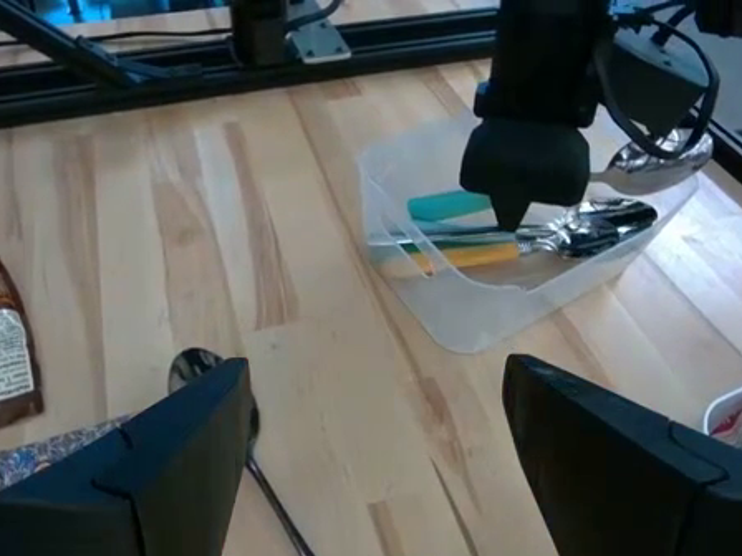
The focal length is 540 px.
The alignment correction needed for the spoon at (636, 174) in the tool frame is 17.5 centimeters to the right and 0.9 centimeters up.
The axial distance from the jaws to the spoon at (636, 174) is 24.2 centimeters.
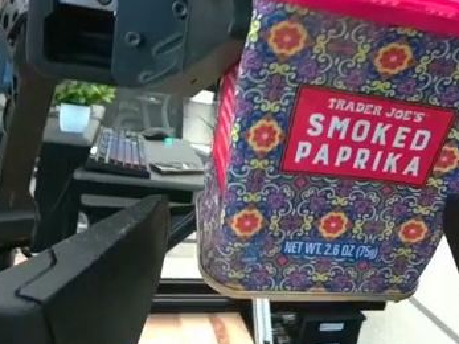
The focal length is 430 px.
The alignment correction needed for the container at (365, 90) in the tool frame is 0.9 centimeters to the right and 3.4 centimeters up.
